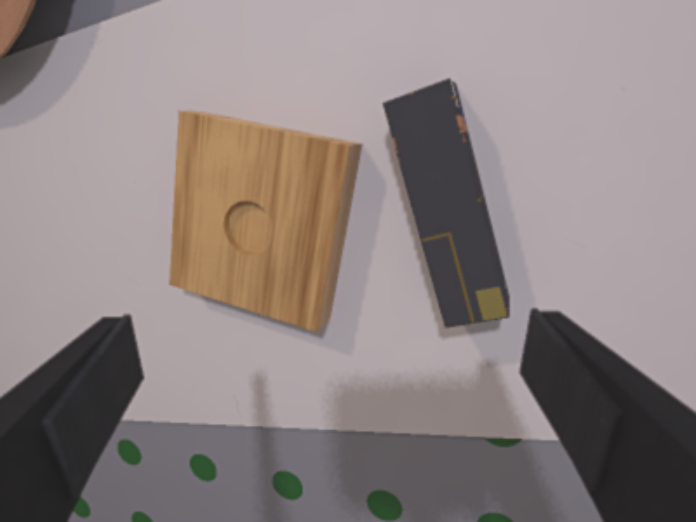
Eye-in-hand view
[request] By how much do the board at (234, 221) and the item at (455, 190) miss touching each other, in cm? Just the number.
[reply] 1.7
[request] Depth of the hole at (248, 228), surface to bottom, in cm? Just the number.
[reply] 0.4
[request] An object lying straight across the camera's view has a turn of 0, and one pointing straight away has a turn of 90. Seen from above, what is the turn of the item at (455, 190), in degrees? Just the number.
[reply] 72
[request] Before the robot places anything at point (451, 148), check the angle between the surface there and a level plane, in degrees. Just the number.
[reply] 0
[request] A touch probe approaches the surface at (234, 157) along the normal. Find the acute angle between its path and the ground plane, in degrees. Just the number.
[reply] 90
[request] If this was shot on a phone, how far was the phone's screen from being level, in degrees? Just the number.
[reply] 23
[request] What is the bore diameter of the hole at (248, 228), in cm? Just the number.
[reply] 2.3
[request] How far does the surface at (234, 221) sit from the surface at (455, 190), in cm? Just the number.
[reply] 9.5
